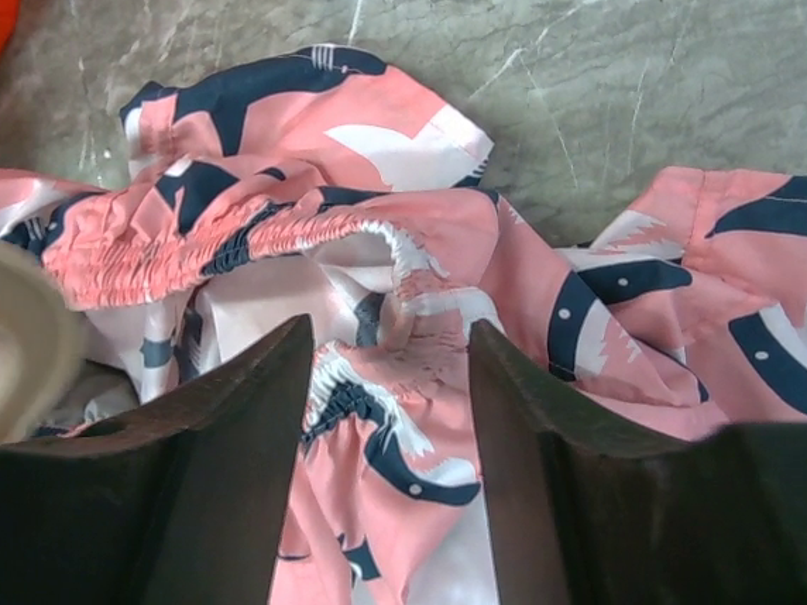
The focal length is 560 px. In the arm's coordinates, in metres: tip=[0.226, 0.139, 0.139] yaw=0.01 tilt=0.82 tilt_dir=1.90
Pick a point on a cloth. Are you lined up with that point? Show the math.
Cloth: pixel (624, 315)
Spot straight below the gripper: (393, 329)
Offset right in the image ≈ 0.063 m
Offset up in the image ≈ -0.007 m, after correcting for the viewing angle (in raw pixels, the point is above the landing spot)
Image right, in the arm's axes = (cos(yaw), sin(yaw)) = (cos(0.01), sin(0.01)) = (1.000, 0.010)
Image up, in the arm's axes = (-sin(yaw), cos(yaw)) = (-0.010, 1.000)
Move = offset right × image right + offset up × image up = 0.063 × (1.000, 0.010) + (-0.007) × (-0.010, 1.000) = (0.063, -0.006) m
Target = tip + move = (0.226, 0.139) + (0.063, -0.006) = (0.289, 0.133) m
Distance to move = √(0.063² + (-0.006)²) = 0.063 m
Lined up (within 0.02 m)? 0.063 ≥ 0.02, so no
